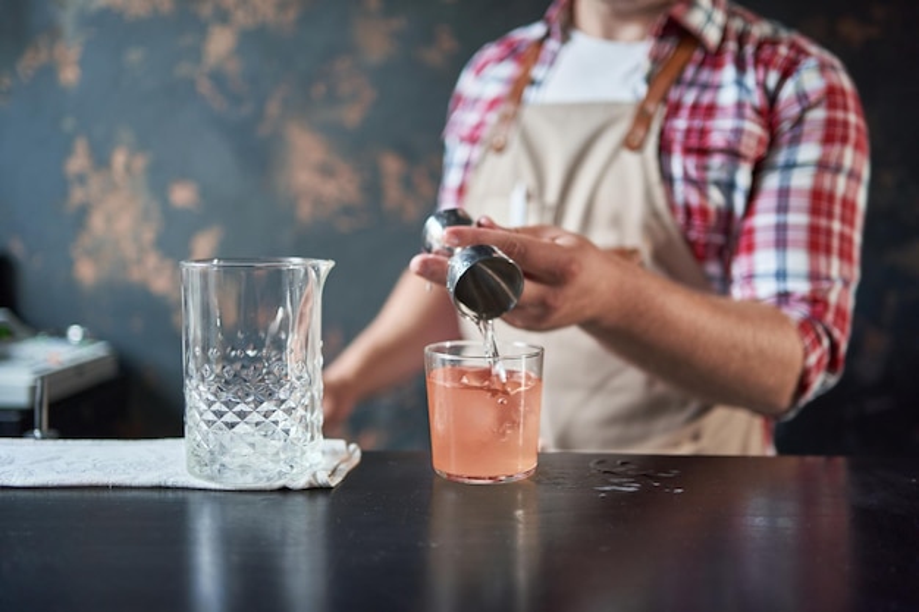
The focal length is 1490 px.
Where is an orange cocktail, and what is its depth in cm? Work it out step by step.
Location: (483, 411)
Edges: (479, 344), (488, 482)
Apparent span = √((488 - 479)² + (482 - 344)²) = 138 px
True span ≈ 9.2 cm
Depth = focal length · true span / apparent span = 1490 · 9.2 / 138 = 99.3 cm
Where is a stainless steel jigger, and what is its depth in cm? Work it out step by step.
Location: (474, 270)
Edges: (430, 216), (507, 311)
Apparent span = √((507 - 430)² + (311 - 216)²) = 122 px
True span ≈ 8.0 cm
Depth = focal length · true span / apparent span = 1490 · 8.0 / 122 = 97.7 cm
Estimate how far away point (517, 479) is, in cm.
100.8
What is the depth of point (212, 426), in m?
0.995
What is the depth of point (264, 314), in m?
0.989
